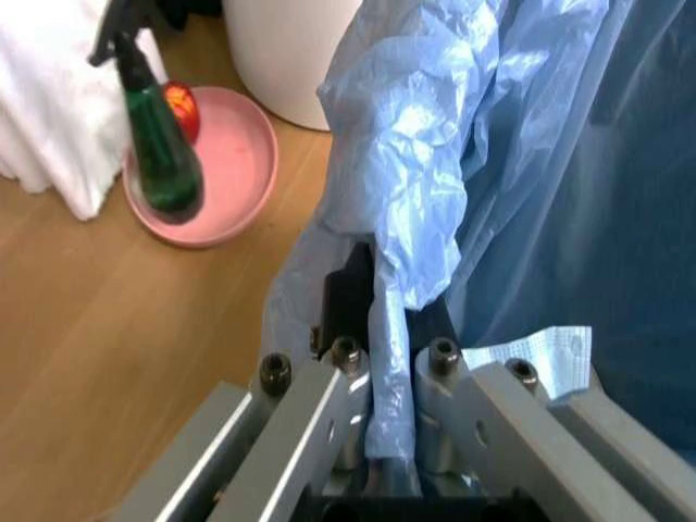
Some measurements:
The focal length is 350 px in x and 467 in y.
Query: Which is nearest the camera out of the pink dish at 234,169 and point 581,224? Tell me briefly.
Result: Point 581,224, it seems.
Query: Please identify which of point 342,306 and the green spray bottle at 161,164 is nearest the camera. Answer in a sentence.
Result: The closer one is point 342,306.
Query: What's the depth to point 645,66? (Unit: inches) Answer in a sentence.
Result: It's about 7 in away.
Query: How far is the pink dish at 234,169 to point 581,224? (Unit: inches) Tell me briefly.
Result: Somewhere around 18 in.
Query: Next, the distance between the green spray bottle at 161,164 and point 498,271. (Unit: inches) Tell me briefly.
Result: Approximately 15 in.
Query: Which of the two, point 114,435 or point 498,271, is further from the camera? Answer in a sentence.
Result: Point 114,435 lies farther out.
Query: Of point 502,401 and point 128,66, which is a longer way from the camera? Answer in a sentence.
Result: I think point 128,66.
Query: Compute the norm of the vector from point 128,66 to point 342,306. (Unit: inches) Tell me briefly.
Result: Somewhere around 14 in.
